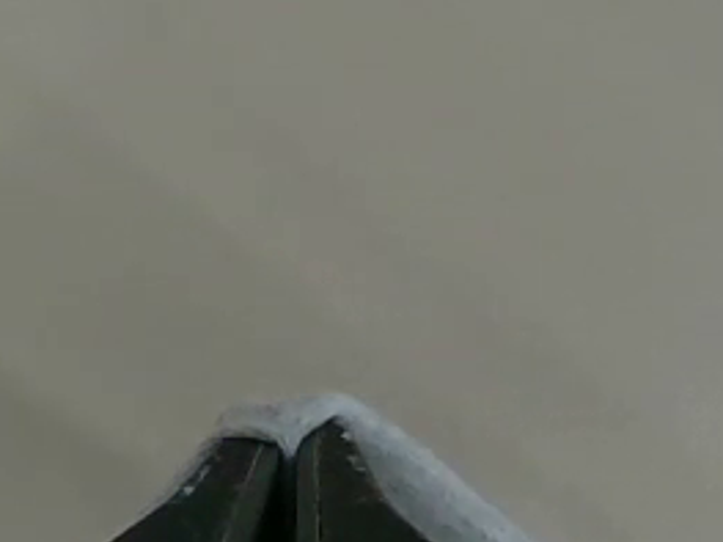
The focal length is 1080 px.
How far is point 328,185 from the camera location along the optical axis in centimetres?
33.6

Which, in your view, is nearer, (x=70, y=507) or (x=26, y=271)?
(x=26, y=271)

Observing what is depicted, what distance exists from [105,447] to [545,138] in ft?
0.702

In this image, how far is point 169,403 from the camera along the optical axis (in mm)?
403

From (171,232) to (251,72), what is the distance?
0.216ft

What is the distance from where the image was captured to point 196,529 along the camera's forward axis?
0.322 feet

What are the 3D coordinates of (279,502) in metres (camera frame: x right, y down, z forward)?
(-0.009, 0.026, 0.120)

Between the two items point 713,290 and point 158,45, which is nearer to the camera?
point 158,45

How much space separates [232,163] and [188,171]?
1.5cm

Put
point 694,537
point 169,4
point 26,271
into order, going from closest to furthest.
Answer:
point 169,4 → point 26,271 → point 694,537

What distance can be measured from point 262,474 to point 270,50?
0.206 metres

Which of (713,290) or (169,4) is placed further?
(713,290)

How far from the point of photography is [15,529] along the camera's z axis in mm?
463

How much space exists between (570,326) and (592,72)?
95 millimetres

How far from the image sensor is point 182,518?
10.2cm

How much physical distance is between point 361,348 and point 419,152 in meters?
0.083

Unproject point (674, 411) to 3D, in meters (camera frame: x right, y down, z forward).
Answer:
(0.115, 0.052, 0.397)

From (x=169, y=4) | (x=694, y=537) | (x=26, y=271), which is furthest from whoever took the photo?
(x=694, y=537)

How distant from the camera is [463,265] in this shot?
0.354m

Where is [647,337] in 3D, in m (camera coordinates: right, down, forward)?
(0.099, 0.023, 0.375)

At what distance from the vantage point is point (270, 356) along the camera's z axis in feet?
1.258

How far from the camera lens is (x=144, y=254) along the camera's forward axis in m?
0.356

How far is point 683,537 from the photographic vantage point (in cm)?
44.2
